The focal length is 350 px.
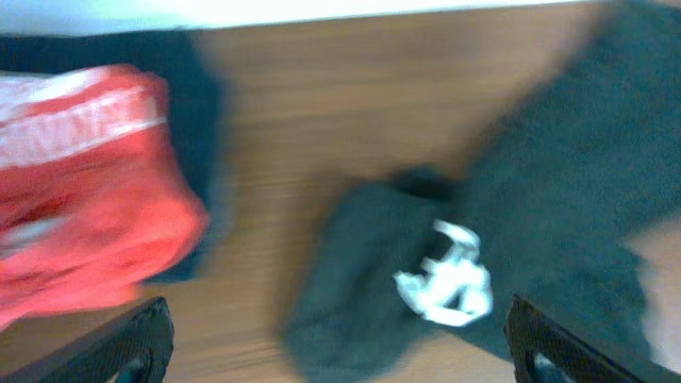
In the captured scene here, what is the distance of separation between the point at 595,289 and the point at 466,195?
166 millimetres

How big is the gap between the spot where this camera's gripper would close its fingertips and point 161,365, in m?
0.048

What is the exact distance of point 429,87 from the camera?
17.51 inches

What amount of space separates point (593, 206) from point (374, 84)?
0.298 meters

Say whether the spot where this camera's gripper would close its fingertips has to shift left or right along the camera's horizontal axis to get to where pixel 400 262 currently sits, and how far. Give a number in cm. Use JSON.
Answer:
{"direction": "right", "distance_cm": 6.4}

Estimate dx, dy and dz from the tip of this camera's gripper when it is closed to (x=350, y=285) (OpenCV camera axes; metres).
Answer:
(0.011, 0.063, 0.264)

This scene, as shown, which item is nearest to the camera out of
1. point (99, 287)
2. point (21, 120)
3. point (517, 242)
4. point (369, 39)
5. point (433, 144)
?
point (99, 287)

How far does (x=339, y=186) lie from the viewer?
395 mm

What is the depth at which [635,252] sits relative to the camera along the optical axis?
0.381 metres

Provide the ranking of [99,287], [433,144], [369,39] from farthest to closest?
[369,39] → [433,144] → [99,287]

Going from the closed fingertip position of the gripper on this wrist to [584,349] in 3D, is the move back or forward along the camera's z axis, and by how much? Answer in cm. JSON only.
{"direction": "back", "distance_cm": 2.9}

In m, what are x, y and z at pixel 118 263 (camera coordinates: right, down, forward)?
(-0.179, 0.057, 0.275)

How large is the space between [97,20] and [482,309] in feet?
1.837

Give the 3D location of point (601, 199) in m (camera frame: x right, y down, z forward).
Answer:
(0.305, 0.008, 0.401)

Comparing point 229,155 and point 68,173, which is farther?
point 229,155

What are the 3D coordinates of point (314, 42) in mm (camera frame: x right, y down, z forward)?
(-36, -202, 461)

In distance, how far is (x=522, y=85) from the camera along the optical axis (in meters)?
0.451

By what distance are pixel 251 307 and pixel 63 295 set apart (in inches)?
6.10

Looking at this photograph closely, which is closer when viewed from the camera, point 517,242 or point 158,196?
point 158,196

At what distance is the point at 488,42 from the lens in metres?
0.474

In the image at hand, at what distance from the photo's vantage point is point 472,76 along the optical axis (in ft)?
1.489

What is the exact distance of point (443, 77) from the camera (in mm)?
451

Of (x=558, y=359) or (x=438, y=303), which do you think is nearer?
(x=558, y=359)

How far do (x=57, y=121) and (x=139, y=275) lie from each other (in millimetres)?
158

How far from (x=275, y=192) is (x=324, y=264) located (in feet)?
0.322

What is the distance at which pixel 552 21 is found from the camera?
0.491 metres

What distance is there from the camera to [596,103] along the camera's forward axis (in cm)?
44.6
